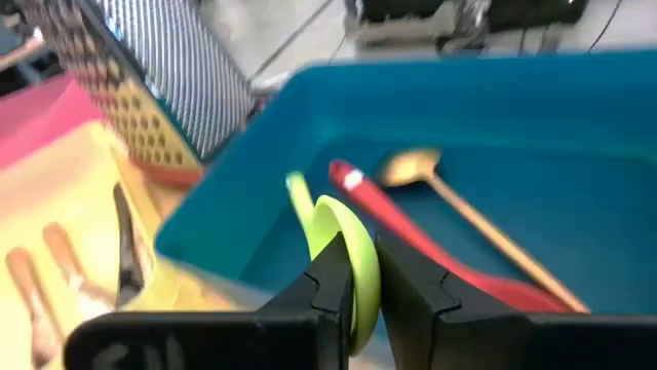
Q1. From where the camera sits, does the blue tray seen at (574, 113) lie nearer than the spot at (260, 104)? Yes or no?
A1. yes

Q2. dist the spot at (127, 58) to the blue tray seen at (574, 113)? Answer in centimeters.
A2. My estimate is 29.5 centimeters.

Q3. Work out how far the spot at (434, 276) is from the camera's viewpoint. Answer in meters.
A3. Maybe 0.071 meters.

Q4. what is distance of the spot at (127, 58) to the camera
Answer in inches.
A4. Somewhere near 8.9 inches.

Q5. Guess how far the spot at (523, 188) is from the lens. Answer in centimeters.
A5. Roughly 21.2 centimeters from the viewpoint.

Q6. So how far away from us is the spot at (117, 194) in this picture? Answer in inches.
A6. Approximately 11.2 inches.

